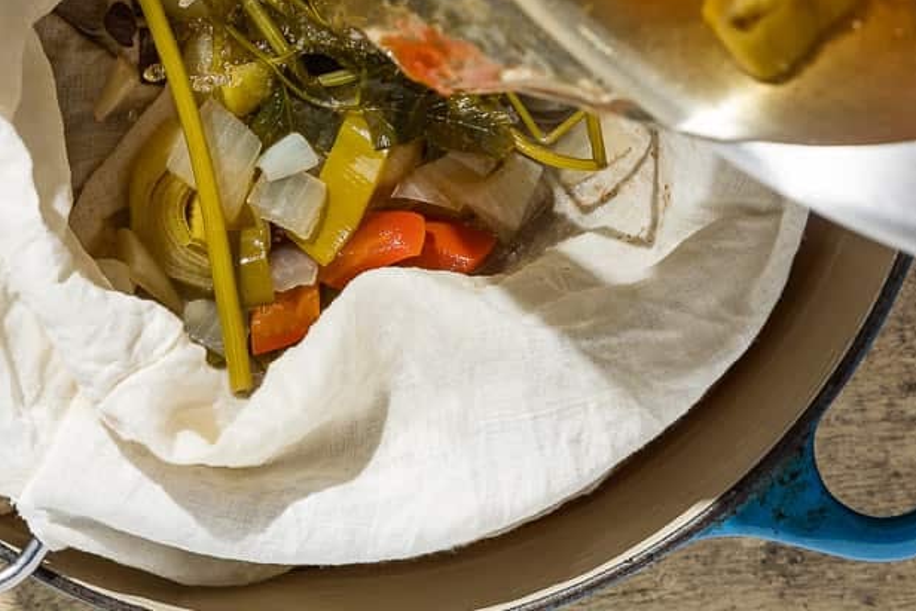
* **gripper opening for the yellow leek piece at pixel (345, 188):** 1.4 cm
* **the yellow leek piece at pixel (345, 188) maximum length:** 3.6 cm
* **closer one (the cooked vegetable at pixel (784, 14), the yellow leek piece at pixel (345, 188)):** The cooked vegetable
